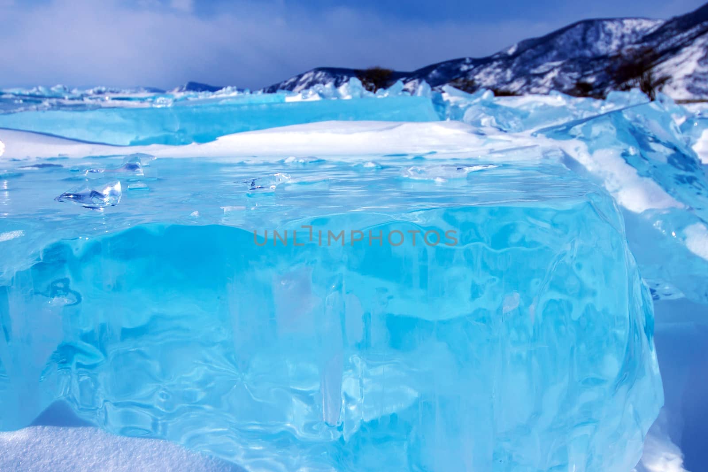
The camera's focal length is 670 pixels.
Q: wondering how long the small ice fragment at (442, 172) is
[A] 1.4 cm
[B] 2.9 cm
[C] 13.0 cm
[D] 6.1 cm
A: C
